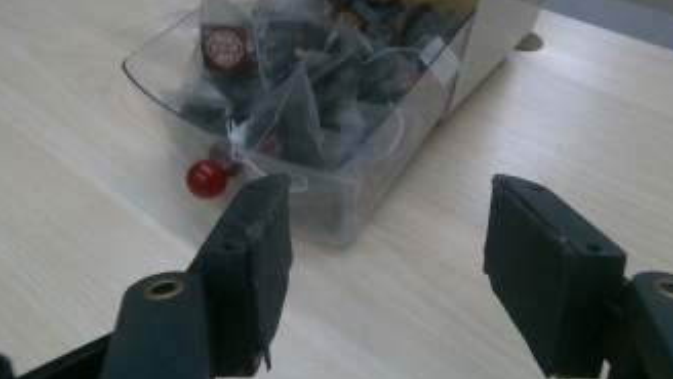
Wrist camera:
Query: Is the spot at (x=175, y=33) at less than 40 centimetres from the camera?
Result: Yes.
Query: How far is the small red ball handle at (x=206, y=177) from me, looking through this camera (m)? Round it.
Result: 0.19
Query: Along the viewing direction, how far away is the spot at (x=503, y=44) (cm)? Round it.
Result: 29
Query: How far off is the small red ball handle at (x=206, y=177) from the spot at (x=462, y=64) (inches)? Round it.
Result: 6
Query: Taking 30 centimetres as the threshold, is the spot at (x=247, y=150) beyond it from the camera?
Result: No.
